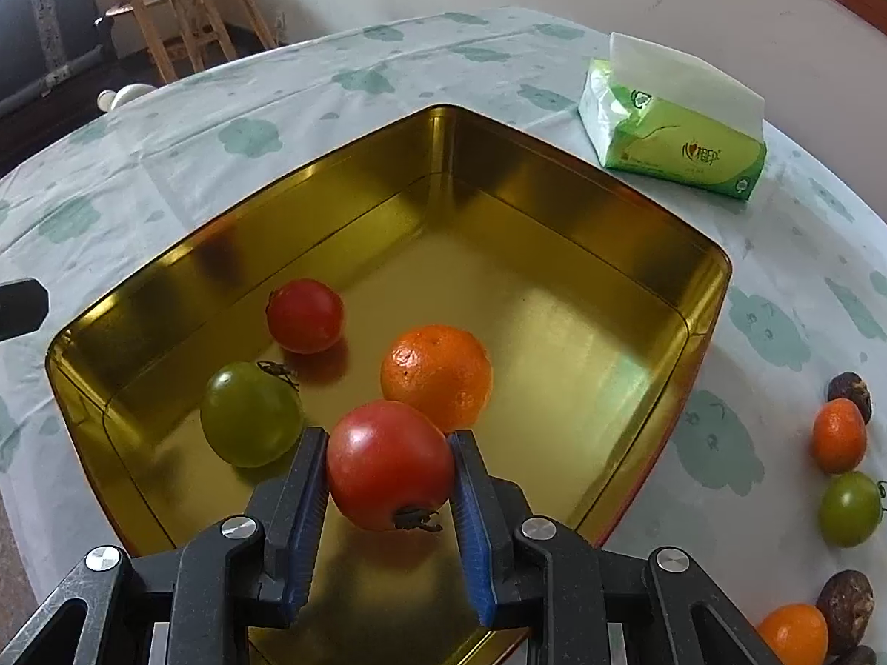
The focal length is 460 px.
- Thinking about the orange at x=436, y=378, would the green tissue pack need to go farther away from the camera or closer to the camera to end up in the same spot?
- Closer.
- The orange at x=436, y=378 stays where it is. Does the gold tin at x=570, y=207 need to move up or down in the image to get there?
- Down.
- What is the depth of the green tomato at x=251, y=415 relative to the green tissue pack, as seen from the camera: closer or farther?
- Closer.
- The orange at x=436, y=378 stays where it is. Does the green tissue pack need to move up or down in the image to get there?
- Down.
